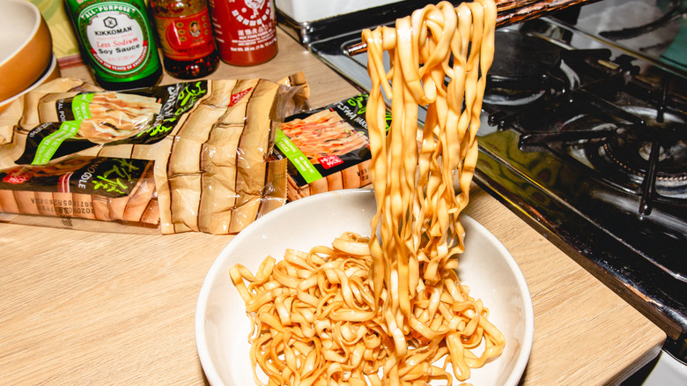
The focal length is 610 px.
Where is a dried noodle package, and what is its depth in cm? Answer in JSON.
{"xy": [326, 148], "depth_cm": 49.2}
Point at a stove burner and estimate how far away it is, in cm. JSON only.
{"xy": [520, 69], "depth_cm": 59.3}
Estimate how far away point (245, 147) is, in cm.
46.7
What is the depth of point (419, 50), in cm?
34.2
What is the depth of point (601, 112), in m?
0.53
